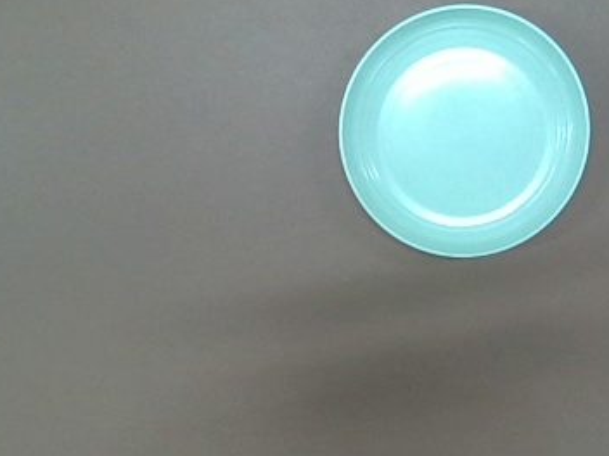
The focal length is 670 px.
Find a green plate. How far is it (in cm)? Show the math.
Location: (466, 130)
Opposite edges: (338, 132), (590, 132)
Size in the image = 590 - 338 = 252 px
Actual size ~ 19.9 cm
Depth = focal length * actual size / size in the image = 670 * 19.9 / 252 = 52.9 cm
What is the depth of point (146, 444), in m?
0.601
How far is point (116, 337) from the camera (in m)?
0.584
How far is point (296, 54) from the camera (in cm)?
54.1
